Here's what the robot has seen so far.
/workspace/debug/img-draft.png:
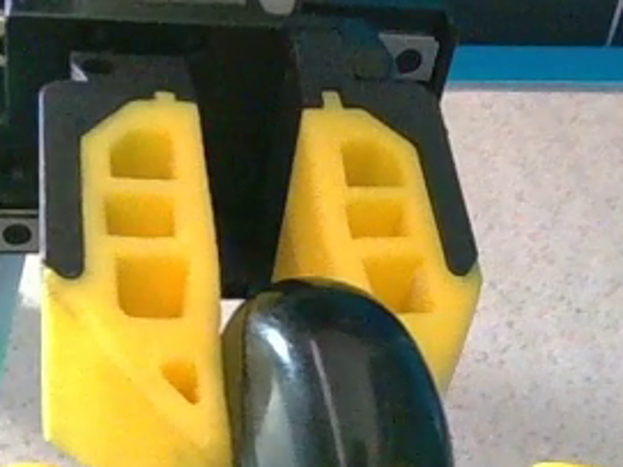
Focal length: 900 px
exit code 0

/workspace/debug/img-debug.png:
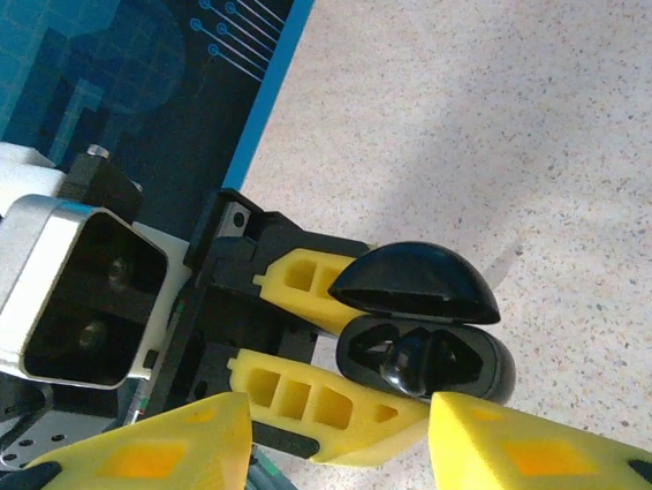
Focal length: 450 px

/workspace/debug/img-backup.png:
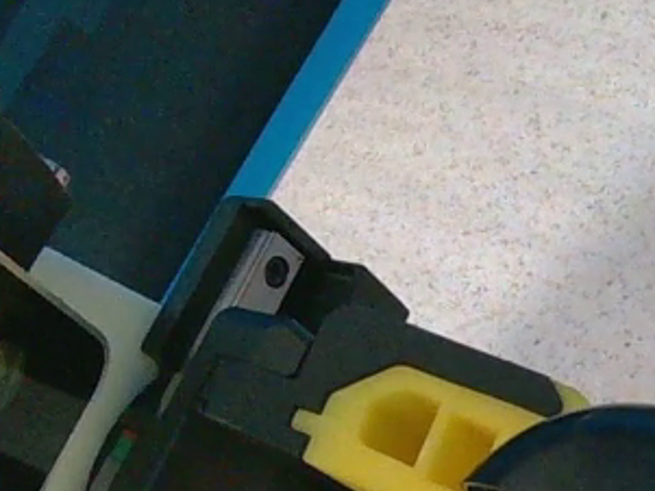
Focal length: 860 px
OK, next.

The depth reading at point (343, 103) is 69 cm.
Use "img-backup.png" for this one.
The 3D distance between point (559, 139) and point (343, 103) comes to 23 cm.
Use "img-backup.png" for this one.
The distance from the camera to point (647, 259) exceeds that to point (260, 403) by 28 cm.
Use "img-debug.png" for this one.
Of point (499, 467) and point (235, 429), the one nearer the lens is point (499, 467).
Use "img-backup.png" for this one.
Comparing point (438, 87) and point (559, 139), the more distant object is point (438, 87).
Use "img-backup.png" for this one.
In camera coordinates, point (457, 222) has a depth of 53 cm.
